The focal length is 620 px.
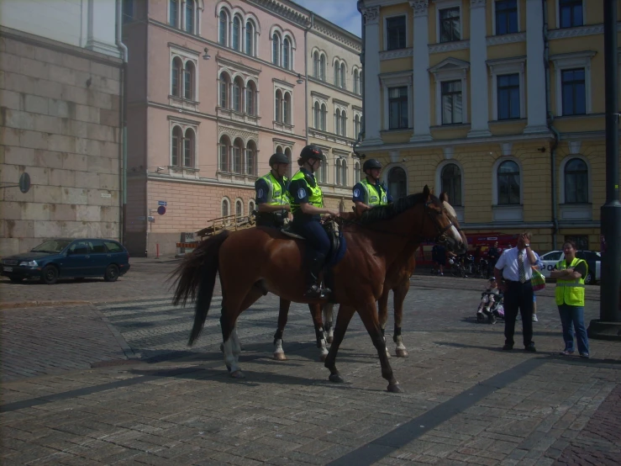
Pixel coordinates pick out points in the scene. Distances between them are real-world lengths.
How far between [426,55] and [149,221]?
21.9 meters

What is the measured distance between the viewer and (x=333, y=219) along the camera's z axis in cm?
764

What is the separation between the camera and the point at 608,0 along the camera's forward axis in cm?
1112

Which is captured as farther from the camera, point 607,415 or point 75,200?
point 75,200

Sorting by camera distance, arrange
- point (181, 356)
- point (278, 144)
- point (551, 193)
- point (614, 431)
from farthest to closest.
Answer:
1. point (278, 144)
2. point (551, 193)
3. point (181, 356)
4. point (614, 431)

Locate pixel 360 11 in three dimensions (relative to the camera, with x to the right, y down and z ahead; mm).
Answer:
(3129, -13975, 39250)

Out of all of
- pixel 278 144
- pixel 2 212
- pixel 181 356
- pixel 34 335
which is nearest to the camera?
pixel 181 356

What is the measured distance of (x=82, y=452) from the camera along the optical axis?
4773 millimetres

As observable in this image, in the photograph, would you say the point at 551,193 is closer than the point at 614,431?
No

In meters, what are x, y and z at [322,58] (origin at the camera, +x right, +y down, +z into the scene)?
(1.16, -17.20, 61.34)

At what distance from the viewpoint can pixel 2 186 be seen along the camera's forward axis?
22500 mm

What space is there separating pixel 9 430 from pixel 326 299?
353 cm

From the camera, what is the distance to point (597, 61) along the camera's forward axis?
111 ft

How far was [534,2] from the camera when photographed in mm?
34500

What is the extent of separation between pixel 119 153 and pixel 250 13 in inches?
1200

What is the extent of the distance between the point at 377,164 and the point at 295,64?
168 ft

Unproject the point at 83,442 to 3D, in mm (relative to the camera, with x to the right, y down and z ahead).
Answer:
(-1824, 1686, 5000)

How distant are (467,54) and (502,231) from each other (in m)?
10.5

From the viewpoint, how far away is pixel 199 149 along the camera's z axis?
160 ft

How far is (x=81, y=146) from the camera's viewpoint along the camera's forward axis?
2500cm

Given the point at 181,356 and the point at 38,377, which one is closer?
the point at 38,377

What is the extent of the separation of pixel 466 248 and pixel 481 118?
29907mm

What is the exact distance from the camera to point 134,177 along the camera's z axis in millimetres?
44594
